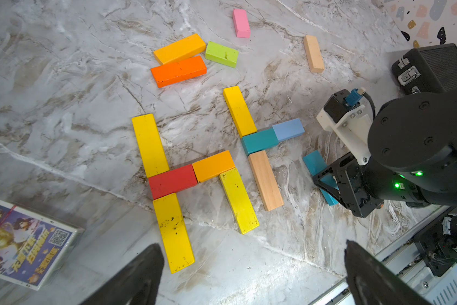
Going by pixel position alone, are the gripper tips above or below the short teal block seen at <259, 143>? Below
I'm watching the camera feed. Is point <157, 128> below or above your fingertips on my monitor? Above
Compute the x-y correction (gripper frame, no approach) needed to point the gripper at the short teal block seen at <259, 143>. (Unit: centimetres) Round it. 1 cm right, 5 cm down
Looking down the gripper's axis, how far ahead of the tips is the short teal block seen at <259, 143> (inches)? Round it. About 9 in
